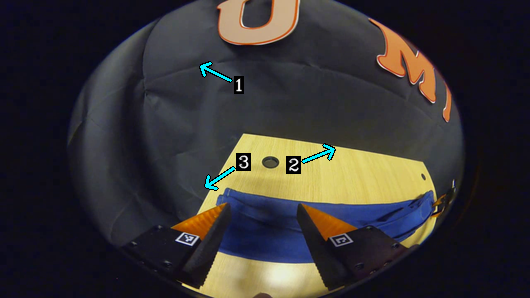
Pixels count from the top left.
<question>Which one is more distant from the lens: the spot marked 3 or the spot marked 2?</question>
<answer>The spot marked 3</answer>
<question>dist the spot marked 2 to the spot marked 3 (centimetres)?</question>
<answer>72.0 cm</answer>
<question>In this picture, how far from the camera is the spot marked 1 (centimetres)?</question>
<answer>29.6 cm</answer>
